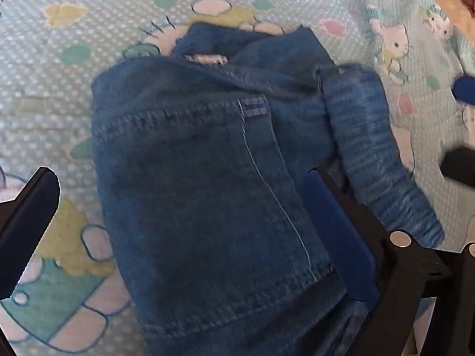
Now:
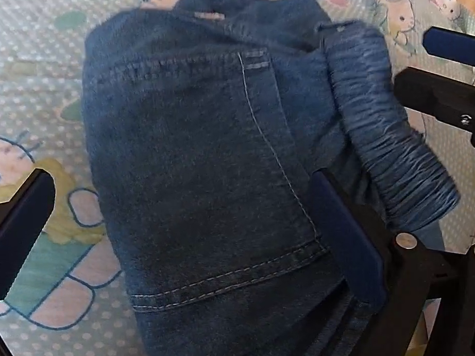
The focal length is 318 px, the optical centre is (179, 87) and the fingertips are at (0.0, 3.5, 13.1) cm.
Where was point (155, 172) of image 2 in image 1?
[161, 216]
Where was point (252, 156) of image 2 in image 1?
[250, 197]
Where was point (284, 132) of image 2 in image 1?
[282, 172]
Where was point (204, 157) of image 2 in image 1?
[206, 201]
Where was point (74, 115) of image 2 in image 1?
[83, 154]
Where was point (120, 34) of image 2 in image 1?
[127, 83]
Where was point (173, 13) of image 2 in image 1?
[178, 60]
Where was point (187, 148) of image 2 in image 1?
[190, 194]
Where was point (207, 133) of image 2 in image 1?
[209, 177]
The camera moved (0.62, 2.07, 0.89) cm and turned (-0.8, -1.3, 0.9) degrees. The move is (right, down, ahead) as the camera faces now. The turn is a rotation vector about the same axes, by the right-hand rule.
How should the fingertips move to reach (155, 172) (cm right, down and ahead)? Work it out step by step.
In image 1: (161, 216)
Lens distortion: too large to triangulate
Estimated depth: about 11.7 cm
Right of the camera = (x - centre x) * depth / focal length = (155 - 179) * 11.7 / 318 = -0.9 cm
Down from the camera = (y - centre y) * depth / focal length = (172 - 87) * 11.7 / 318 = 3.1 cm
Offset = (right, down, depth) - fingertips = (-0.9, 3.1, 11.7) - (0.0, 3.5, 13.1) = (-0.9, -0.4, -1.4) cm
Between the fingers? yes
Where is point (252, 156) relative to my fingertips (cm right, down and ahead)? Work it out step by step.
In image 1: (250, 197)
Lens distortion: too large to triangulate
Estimated depth: about 12.4 cm
Right of the camera: about 3.0 cm
Down from the camera: about 2.8 cm
Offset = (right, down, depth) - fingertips = (3.0, 2.8, 12.4) - (0.0, 3.5, 13.1) = (3.0, -0.7, -0.7) cm
Between the fingers? maybe
